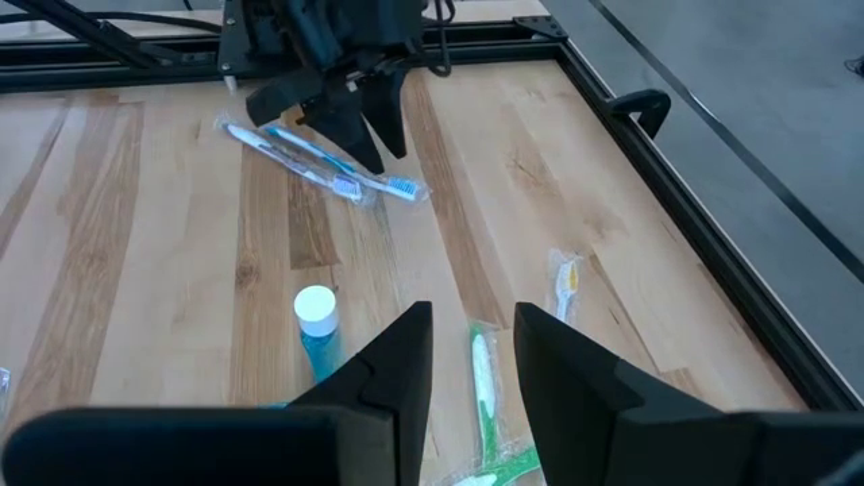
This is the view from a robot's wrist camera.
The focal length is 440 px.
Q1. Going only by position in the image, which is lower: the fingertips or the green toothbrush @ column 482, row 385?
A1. the green toothbrush @ column 482, row 385

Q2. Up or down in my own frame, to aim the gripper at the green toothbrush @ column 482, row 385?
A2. down

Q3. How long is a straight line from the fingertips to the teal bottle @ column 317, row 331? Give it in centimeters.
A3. 16

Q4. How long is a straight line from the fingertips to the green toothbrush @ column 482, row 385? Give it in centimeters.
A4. 21

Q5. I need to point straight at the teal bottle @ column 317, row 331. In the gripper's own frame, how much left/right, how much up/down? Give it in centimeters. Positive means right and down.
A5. (-7, 8)

